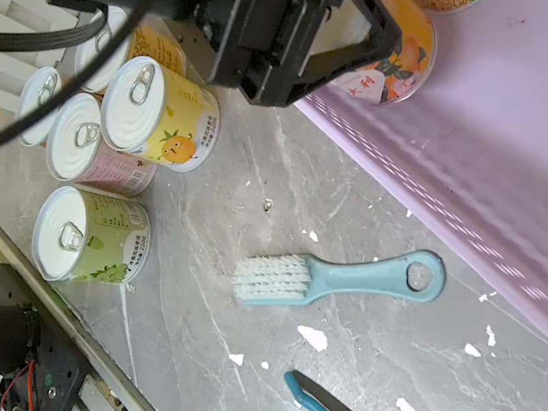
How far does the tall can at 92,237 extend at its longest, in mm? It measures roughly 98 mm.
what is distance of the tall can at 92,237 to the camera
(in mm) Maybe 373 mm.
